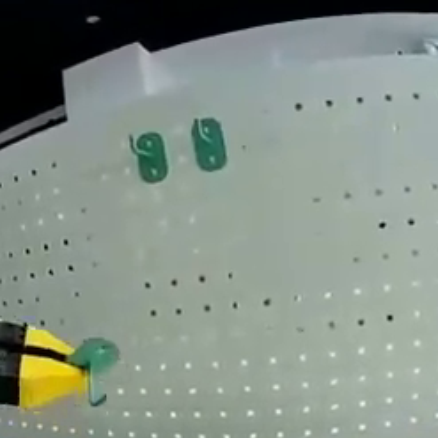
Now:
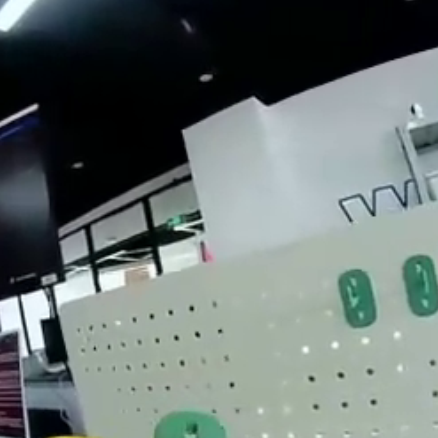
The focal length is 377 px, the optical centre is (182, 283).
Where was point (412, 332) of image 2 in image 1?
[200, 185]
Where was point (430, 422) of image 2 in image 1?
[225, 273]
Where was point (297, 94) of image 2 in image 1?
[182, 44]
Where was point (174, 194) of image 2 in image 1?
[49, 134]
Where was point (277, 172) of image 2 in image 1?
hidden
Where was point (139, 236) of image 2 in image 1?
hidden
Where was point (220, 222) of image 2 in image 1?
hidden
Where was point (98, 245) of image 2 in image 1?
out of view
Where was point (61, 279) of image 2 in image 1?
out of view
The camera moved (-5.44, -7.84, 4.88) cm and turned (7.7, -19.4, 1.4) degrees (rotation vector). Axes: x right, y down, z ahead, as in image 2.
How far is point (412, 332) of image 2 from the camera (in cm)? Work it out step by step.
Same point in image 1: (200, 185)
Lens distortion: too large to triangulate
Depth by eye ≈ 23.9 cm
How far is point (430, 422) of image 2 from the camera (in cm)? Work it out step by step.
Same point in image 1: (225, 273)
Lens distortion: too large to triangulate
Depth by eye ≈ 23.1 cm
